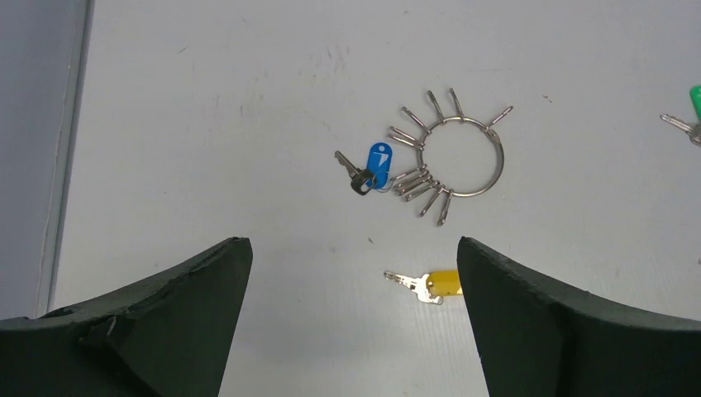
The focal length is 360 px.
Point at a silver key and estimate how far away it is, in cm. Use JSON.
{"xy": [417, 284], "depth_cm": 32.8}
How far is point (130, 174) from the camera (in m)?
0.36
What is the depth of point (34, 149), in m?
0.37
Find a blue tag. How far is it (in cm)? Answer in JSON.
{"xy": [380, 150], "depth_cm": 35.9}
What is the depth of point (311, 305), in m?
0.33
